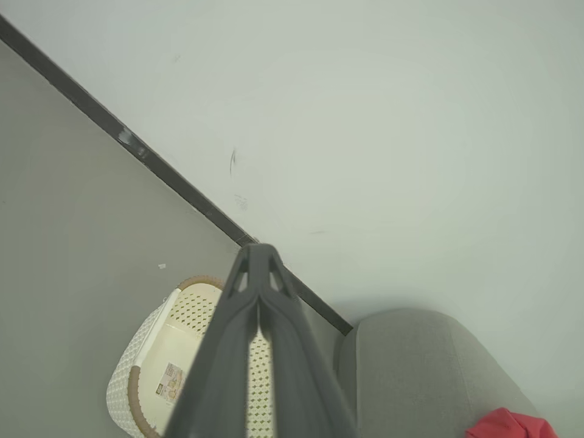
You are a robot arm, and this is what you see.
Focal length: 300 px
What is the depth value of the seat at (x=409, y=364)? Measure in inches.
Around 25.2 inches
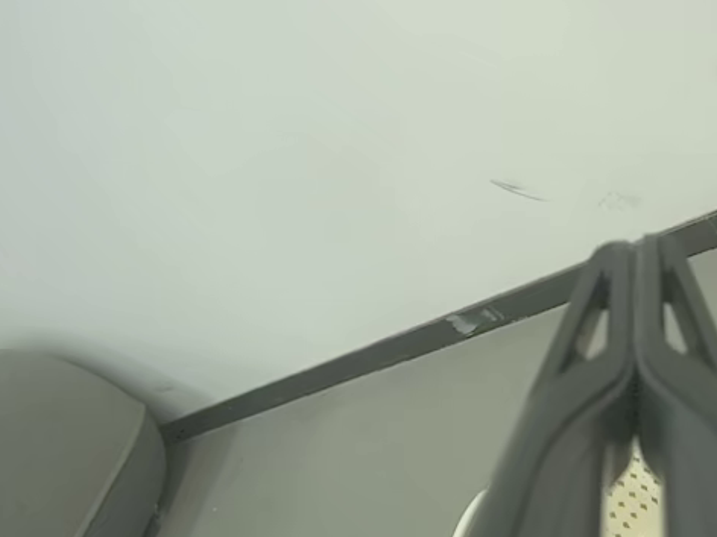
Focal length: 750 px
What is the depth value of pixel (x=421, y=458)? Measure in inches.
Around 33.8 inches
